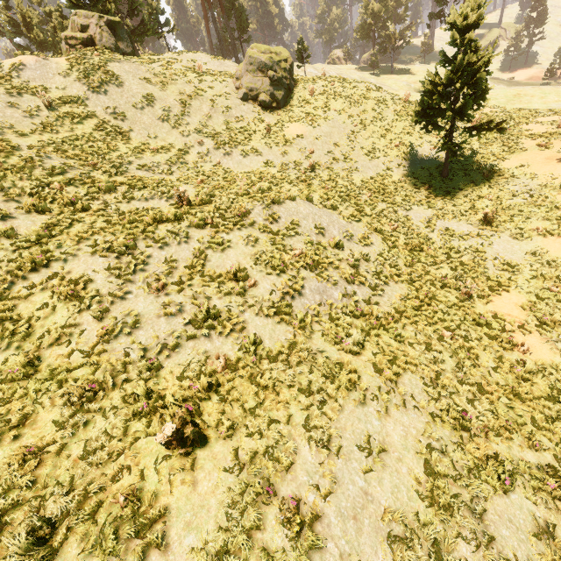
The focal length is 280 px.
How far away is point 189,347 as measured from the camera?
6.94m

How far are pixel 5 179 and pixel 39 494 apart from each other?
11265mm

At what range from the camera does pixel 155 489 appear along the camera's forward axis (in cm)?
454

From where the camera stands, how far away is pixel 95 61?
17094 mm

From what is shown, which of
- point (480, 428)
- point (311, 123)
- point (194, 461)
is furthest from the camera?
point (311, 123)

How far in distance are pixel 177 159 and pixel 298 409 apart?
49.2 feet

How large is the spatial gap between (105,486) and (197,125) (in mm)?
18807

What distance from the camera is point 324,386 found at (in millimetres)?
6582

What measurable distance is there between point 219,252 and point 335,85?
21.0 m

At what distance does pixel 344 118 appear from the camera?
21109mm

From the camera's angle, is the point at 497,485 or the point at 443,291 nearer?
the point at 497,485

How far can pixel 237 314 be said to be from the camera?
7957 millimetres

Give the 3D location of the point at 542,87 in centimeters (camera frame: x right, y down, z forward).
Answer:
(3017, -2229, 3234)

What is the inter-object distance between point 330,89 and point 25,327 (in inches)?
976

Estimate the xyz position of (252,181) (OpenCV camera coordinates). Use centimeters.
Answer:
(-147, -524, 1491)

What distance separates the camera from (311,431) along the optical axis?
18.4 feet

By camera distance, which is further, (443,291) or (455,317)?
(443,291)

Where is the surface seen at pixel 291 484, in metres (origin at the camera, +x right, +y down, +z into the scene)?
(0.19, 3.53, 4.86)

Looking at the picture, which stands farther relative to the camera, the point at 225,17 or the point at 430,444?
the point at 225,17

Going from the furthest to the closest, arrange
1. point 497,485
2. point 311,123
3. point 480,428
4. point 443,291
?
point 311,123, point 443,291, point 480,428, point 497,485

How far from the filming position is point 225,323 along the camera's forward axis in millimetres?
7570

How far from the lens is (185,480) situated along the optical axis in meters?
4.64

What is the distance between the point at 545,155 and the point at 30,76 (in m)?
30.2
